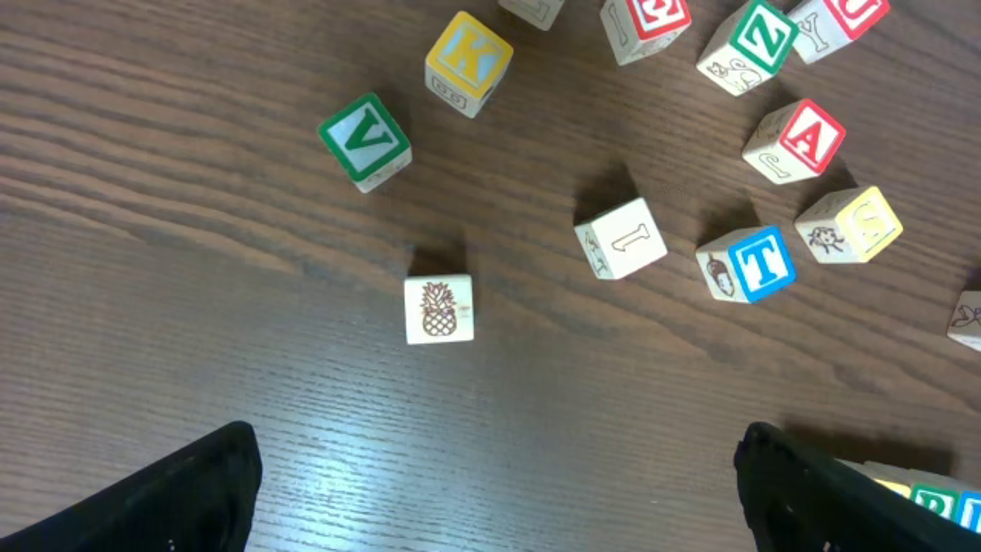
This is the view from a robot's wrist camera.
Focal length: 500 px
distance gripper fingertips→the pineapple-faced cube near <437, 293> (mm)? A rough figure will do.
I'd put it at 133 mm.
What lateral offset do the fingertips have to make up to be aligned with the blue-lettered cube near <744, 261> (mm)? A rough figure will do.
That's 124 mm right.
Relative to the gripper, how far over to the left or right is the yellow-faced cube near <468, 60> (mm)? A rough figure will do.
11 mm left, approximately.
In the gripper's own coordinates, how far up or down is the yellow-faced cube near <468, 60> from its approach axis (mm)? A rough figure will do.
Go 61 mm up.
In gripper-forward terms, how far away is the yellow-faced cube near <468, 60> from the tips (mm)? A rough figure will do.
Around 172 mm to go.
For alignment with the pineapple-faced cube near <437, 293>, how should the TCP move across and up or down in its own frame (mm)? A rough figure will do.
You'd move 24 mm left and 33 mm down.
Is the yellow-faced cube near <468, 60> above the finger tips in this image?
Yes.
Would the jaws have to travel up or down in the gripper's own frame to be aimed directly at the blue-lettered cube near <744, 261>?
The gripper should go down.
